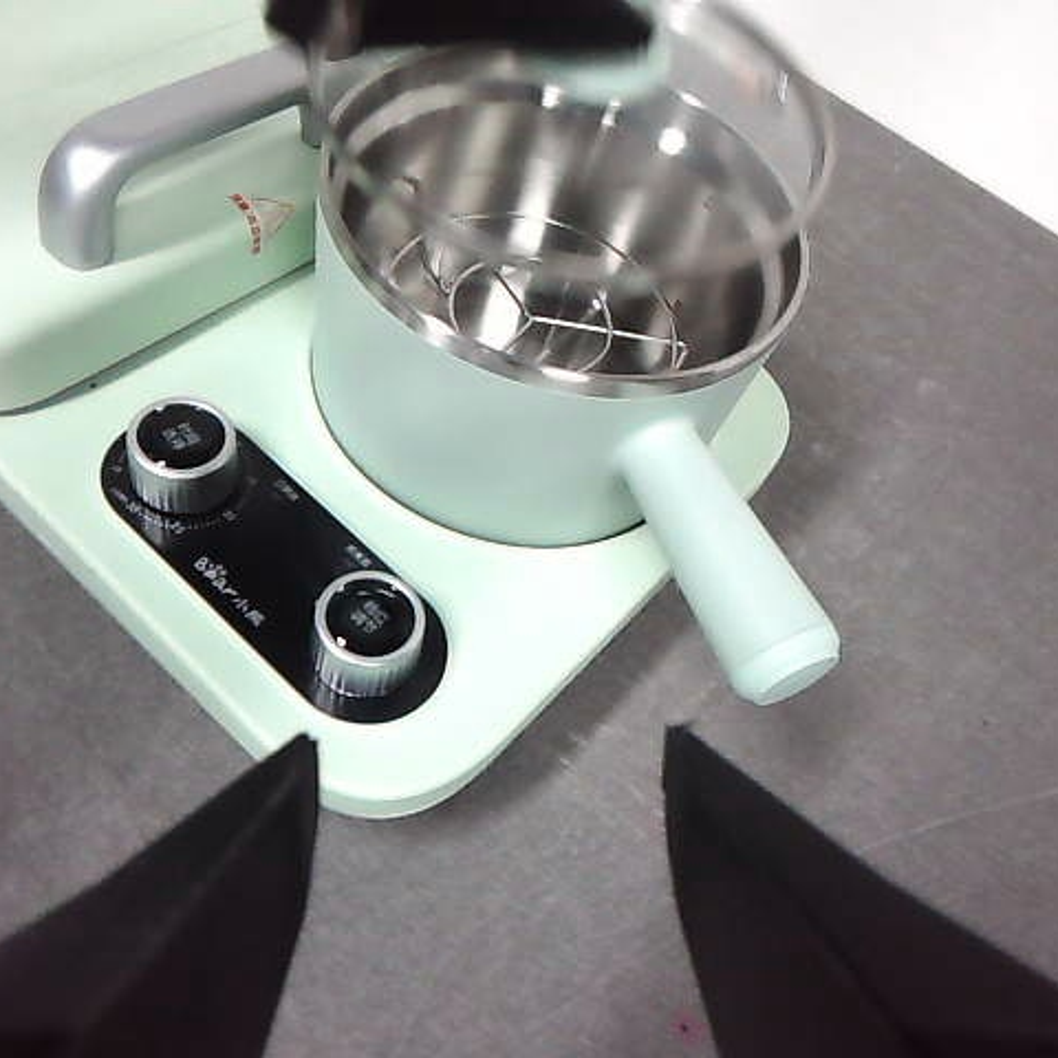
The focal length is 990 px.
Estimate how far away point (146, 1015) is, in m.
0.075
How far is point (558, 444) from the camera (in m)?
0.295
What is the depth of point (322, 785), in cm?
28.4
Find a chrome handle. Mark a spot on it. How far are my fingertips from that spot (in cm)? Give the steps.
Where the fingertips would meet: pixel (497, 764), depth ~ 12.3 cm
Chrome handle: pixel (190, 111), depth ~ 31.6 cm
Forward = object depth - fingertip depth = 31.6 - 12.3 = 19.3 cm
Right of the fingertips ~ -9.5 cm
Down from the fingertips ~ -16.1 cm
Straight-line distance = sqrt(forward**2 + right**2 + down**2) = sqrt(19.3**2 + (-9.5)**2 + (-16.1)**2) = 26.9 cm
